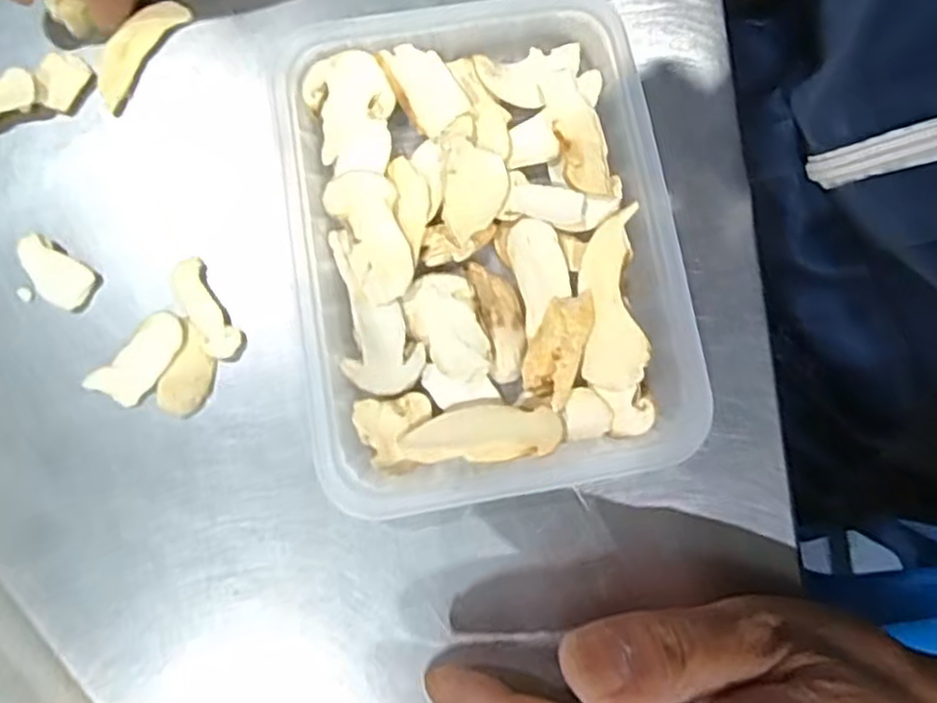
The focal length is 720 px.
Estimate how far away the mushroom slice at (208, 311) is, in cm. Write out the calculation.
Opposite edges: (178, 263), (233, 361)
Actual span ≈ 3.9 cm
Span in pixels = √((233 − 178)² + (361 − 263)²) = 112 px
Depth = focal length × actual span ÷ span in pixels = 720 × 3.9 ÷ 112 = 25.1 cm
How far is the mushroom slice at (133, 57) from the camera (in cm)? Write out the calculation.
Opposite edges: (186, 5), (106, 108)
Actual span ≈ 4.8 cm
Span in pixels = √((186 − 106)² + (108 − 5)²) = 130 px
Depth = focal length × actual span ÷ span in pixels = 720 × 4.8 ÷ 130 = 26.6 cm
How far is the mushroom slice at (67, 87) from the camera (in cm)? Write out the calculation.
Opposite edges: (64, 52), (65, 115)
Actual span ≈ 2.3 cm
Span in pixels = √((65 − 64)² + (115 − 52)²) = 63 px
Depth = focal length × actual span ÷ span in pixels = 720 × 2.3 ÷ 63 = 26.3 cm
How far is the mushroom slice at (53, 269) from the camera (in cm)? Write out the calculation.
Opposite edges: (16, 246), (91, 300)
Actual span ≈ 3.2 cm
Span in pixels = √((91 − 16)² + (300 − 246)²) = 92 px
Depth = focal length × actual span ÷ span in pixels = 720 × 3.2 ÷ 92 = 25.0 cm
